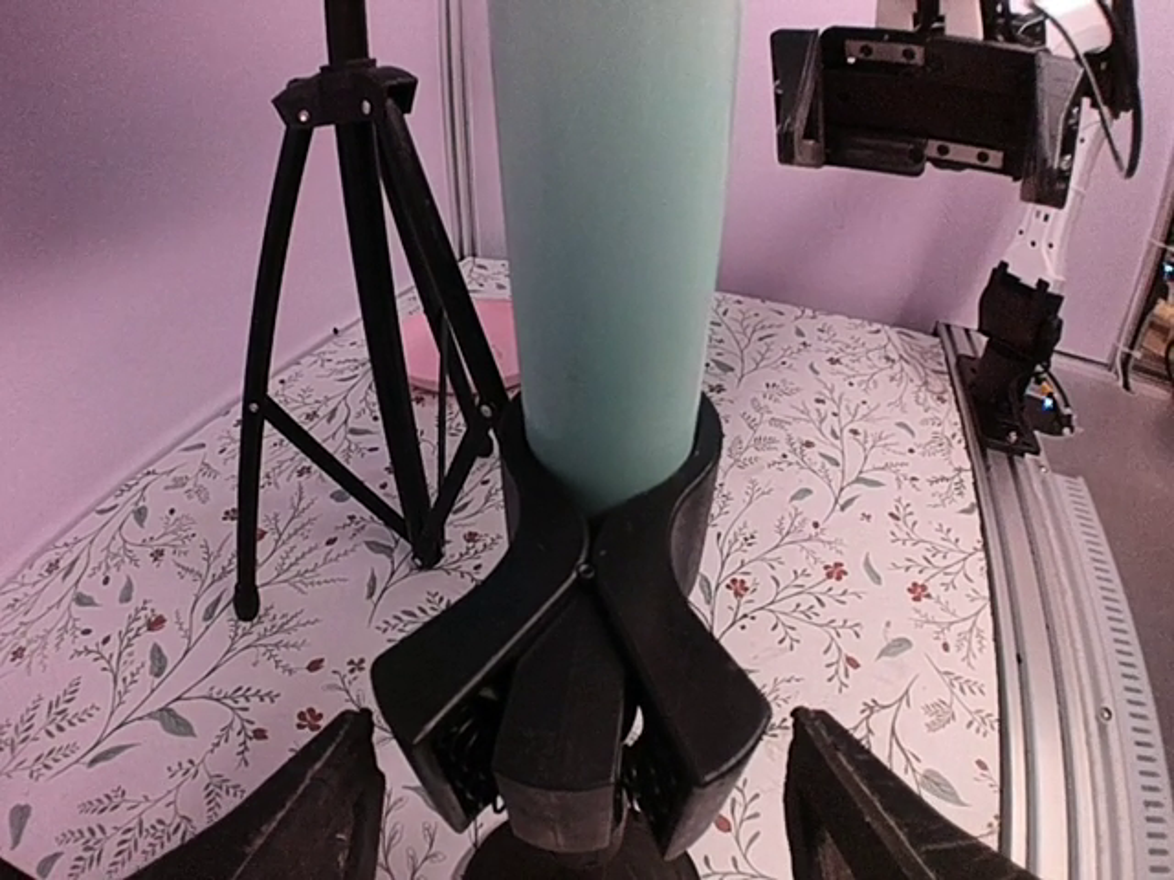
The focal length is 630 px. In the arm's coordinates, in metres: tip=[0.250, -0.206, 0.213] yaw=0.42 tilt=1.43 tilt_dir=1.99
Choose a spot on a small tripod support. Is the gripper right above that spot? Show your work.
Small tripod support: at (353, 96)
Spot straight below the gripper: (583, 747)
Error right in the picture: about -0.099 m
Error up in the picture: about 0.217 m
Picture right, in the arm's axes = (cos(yaw), sin(yaw)) = (cos(0.42), sin(0.42)) = (0.913, 0.408)
Picture up, in the arm's axes = (-sin(yaw), cos(yaw)) = (-0.408, 0.913)
Move = error right * picture right + error up * picture up = -0.099 * (0.913, 0.408) + 0.217 * (-0.408, 0.913) = (-0.179, 0.158) m
Target = tip + move = (0.250, -0.206) + (-0.179, 0.158) = (0.071, -0.048) m
Distance to move = sqrt((-0.179)^2 + 0.158^2) = 0.239 m
Lined up (within 0.02 m)? 0.239 >= 0.02, so no
